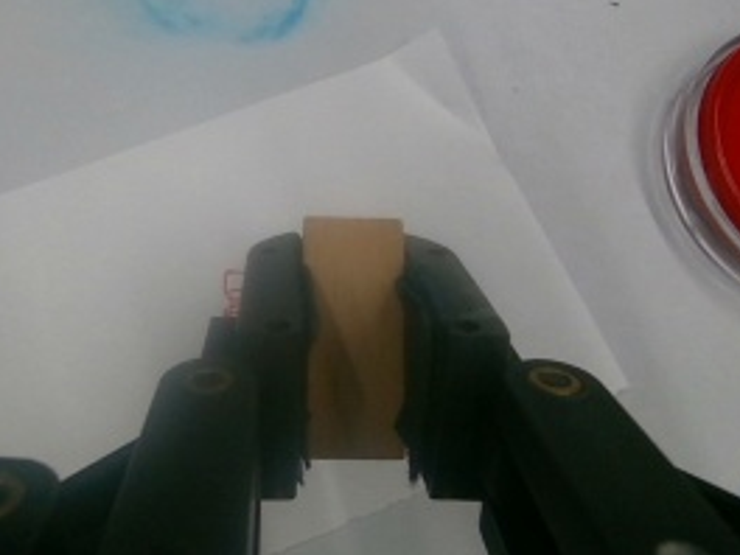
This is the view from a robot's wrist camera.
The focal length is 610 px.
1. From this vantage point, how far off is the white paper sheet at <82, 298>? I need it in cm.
Roughly 13.7 cm.
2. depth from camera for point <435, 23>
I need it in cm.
Roughly 17.3 cm from the viewpoint.
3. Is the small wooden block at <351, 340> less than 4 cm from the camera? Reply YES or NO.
NO.
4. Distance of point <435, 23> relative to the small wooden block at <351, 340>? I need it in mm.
I'd say 114 mm.
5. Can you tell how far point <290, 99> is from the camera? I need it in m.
It's 0.159 m away.
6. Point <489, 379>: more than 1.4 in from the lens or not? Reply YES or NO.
YES.
